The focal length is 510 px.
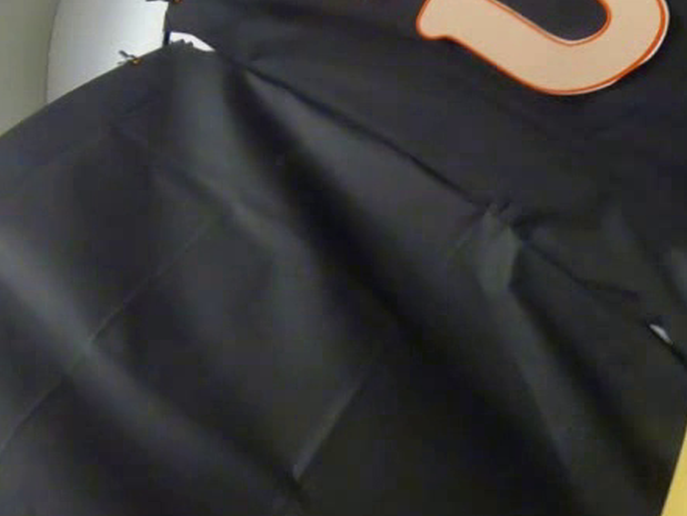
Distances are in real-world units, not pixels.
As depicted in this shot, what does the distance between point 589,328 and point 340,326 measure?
420mm

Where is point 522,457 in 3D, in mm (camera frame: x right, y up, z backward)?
(283, -367, -727)

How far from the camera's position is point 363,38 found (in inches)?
32.71

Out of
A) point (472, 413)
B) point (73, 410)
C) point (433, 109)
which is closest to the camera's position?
point (73, 410)

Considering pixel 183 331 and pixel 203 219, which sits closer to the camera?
pixel 183 331

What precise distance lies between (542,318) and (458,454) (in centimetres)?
29.9

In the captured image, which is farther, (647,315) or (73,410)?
(647,315)

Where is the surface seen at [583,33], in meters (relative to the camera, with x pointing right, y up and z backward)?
(0.267, 0.363, -0.567)

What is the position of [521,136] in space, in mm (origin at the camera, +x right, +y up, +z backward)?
(263, 236, -775)

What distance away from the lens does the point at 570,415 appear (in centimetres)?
74.3

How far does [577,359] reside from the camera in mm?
786

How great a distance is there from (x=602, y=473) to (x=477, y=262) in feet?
1.555

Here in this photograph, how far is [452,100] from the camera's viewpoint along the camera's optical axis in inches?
32.03

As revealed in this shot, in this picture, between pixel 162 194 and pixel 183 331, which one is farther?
pixel 162 194

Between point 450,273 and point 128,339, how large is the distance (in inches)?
21.16

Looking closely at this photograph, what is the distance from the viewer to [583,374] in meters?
0.777

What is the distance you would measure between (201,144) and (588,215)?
0.740 metres

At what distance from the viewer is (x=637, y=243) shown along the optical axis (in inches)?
29.43

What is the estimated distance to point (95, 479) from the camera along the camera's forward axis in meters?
0.613

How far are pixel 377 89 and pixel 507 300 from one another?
1.637ft

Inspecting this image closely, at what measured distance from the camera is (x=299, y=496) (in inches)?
25.01

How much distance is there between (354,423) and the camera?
2.323 ft

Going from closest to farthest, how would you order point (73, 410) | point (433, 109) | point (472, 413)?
1. point (73, 410)
2. point (472, 413)
3. point (433, 109)
